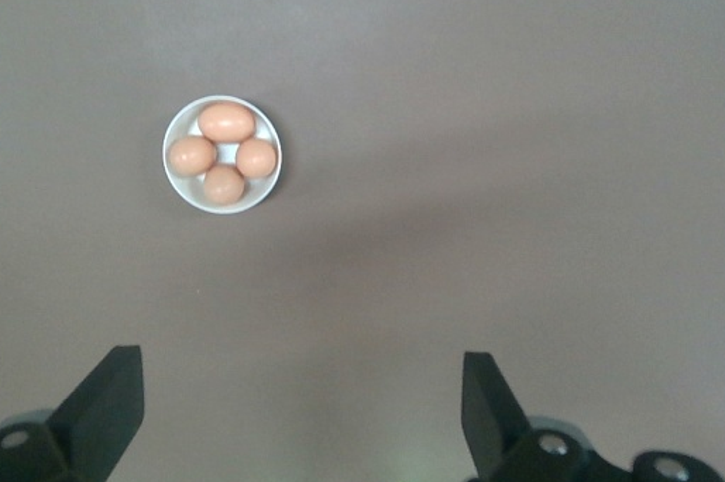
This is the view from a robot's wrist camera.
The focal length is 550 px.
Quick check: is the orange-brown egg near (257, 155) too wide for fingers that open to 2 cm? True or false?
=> True.
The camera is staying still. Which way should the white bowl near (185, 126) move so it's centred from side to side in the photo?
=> Right.
